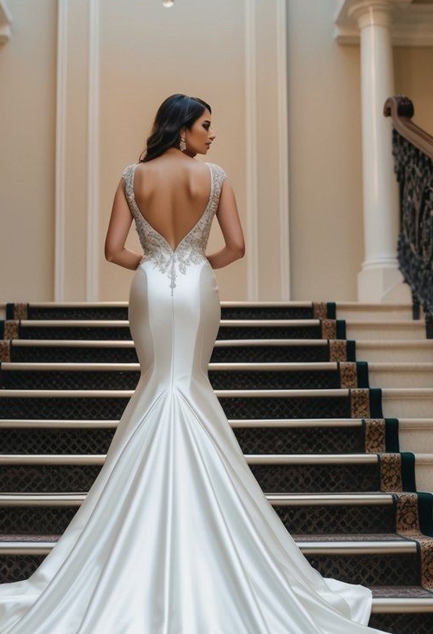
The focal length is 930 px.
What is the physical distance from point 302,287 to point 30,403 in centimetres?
361

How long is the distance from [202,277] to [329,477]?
1.43 meters

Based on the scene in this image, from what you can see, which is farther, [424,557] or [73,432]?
[73,432]

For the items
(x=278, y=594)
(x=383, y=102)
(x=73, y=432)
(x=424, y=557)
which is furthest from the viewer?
(x=383, y=102)

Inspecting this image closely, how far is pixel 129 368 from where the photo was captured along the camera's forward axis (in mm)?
5094

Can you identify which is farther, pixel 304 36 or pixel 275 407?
pixel 304 36

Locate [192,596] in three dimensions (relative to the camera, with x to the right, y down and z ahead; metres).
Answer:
(-0.07, 0.84, 2.83)

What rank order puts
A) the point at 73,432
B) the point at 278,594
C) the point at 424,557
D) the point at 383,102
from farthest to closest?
1. the point at 383,102
2. the point at 73,432
3. the point at 424,557
4. the point at 278,594

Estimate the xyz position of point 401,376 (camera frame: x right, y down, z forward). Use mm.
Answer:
(1023, 328, 5234)

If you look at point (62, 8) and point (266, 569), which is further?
point (62, 8)

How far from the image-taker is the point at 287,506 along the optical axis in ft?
13.4

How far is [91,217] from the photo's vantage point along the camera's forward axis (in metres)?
7.79

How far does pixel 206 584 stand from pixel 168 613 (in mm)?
152

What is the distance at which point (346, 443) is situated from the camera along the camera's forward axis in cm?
460

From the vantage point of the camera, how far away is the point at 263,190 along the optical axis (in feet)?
25.8

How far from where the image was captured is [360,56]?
26.1 feet

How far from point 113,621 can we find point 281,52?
239 inches

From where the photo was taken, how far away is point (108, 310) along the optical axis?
6.08 meters

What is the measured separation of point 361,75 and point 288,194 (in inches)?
45.2

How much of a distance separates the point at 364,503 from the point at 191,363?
1.24m

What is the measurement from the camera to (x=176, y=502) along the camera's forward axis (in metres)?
3.00

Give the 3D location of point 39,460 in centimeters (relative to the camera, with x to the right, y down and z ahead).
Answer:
(-81, 66, 427)

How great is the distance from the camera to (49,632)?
2.88 meters
